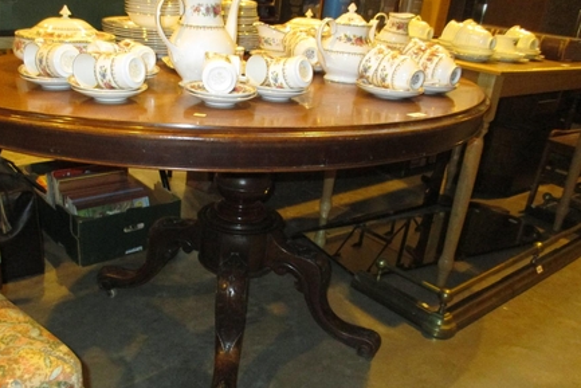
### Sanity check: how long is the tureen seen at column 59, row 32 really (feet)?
0.8

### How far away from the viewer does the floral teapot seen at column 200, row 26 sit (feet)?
6.0

